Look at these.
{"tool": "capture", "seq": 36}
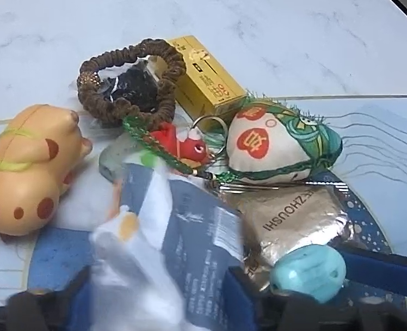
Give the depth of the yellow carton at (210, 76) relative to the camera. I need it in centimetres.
28.0
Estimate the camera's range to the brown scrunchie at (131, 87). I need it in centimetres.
25.6
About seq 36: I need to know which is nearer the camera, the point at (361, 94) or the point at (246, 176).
point at (246, 176)
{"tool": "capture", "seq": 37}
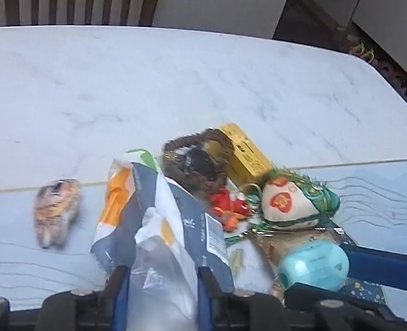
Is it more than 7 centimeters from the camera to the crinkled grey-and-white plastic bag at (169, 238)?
yes
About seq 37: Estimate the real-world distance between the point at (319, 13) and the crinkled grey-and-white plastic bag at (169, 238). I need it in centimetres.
307.4
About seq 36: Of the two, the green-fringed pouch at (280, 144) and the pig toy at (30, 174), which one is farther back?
green-fringed pouch
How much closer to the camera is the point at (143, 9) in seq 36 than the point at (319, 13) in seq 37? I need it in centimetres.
247.0
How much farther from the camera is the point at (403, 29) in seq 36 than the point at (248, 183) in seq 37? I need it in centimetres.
10.9
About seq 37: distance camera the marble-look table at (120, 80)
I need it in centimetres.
48.7
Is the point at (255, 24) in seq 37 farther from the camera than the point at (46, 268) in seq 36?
yes
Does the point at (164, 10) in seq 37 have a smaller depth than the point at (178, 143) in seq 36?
no
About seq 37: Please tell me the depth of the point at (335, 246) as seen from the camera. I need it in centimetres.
20.2
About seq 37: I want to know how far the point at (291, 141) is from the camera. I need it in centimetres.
49.3
